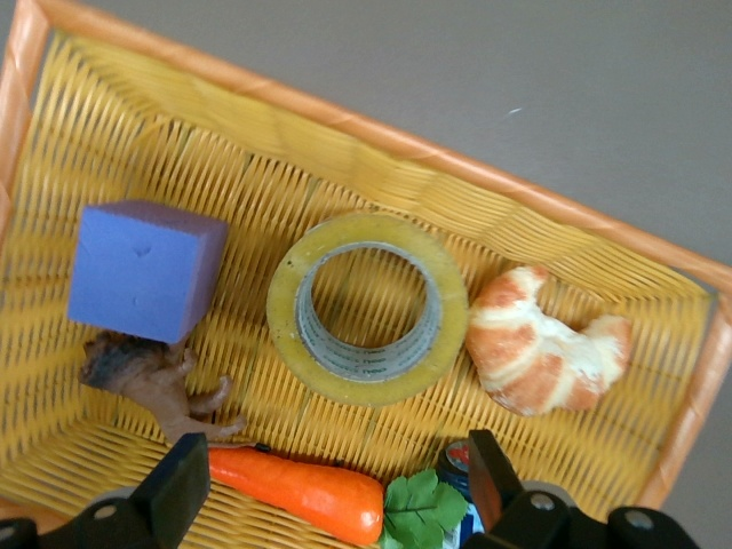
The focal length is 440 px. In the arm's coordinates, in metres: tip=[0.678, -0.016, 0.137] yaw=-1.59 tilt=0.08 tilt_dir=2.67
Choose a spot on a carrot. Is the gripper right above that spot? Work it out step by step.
Carrot: at (299, 488)
Spot straight below the gripper: (357, 327)
Error right in the picture ≈ -0.039 m
Error up in the picture ≈ -0.102 m
Picture right, in the arm's axes = (cos(yaw), sin(yaw)) = (cos(-1.59), sin(-1.59)) = (-0.019, -1.000)
Picture up, in the arm's axes = (-sin(yaw), cos(yaw)) = (1.000, -0.019)
Move = error right · picture right + error up · picture up = -0.039 · (-0.019, -1.000) + (-0.102) · (1.000, -0.019) = (-0.101, 0.041) m
New position = tip + move = (0.678, -0.016) + (-0.101, 0.041) = (0.577, 0.025) m
Distance to move = √((-0.101)² + 0.041²) = 0.109 m
Lined up (within 0.02 m)? 0.109 ≥ 0.02, so no
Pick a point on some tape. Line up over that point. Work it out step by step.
Tape: at (368, 310)
Spot straight below the gripper: (357, 327)
Error right in the picture ≈ 0.008 m
Error up in the picture ≈ 0.012 m
Picture right, in the arm's axes = (cos(yaw), sin(yaw)) = (cos(-1.59), sin(-1.59)) = (-0.019, -1.000)
Picture up, in the arm's axes = (-sin(yaw), cos(yaw)) = (1.000, -0.019)
Move = error right · picture right + error up · picture up = 0.008 · (-0.019, -1.000) + 0.012 · (1.000, -0.019) = (0.012, -0.008) m
New position = tip + move = (0.678, -0.016) + (0.012, -0.008) = (0.690, -0.024) m
Distance to move = √(0.012² + (-0.008)²) = 0.014 m
Lined up before the move (within 0.02 m)? 0.014 < 0.02, so yes
